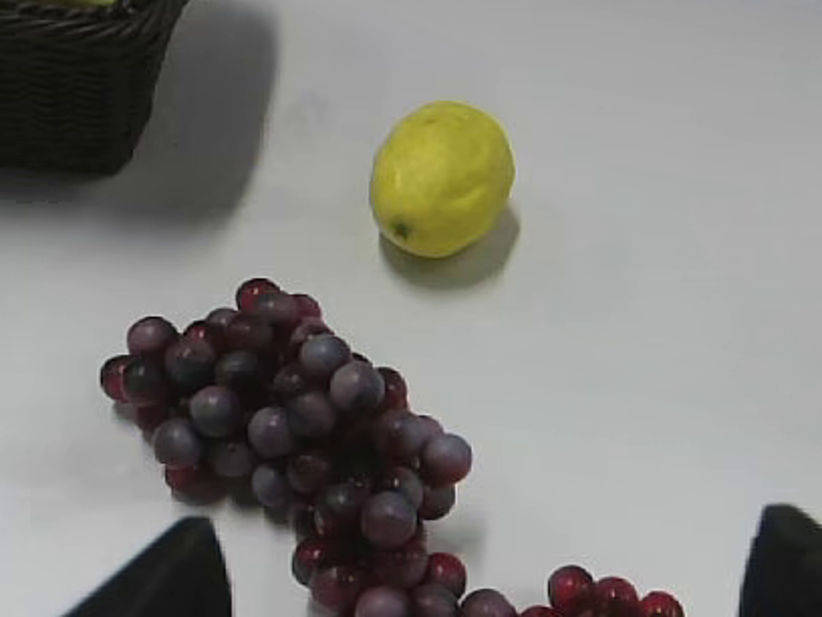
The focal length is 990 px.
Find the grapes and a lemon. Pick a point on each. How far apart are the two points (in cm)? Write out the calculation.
Grapes: at (361, 486), depth ≈ 31.6 cm
Lemon: at (442, 180), depth ≈ 40.0 cm
Offset in the image plane ≈ 11.7 cm
Depth offset = 40.0 − 31.6 = 8.4 cm
Straight-line distance = √(offset in the image plane² + depth offset²) = √(11.7² + 8.4²) = 14.4 cm
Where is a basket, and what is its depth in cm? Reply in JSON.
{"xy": [19, 81], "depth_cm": 38.0}
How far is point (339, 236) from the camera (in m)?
0.436
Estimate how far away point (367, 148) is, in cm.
47.5
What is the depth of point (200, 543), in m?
0.109
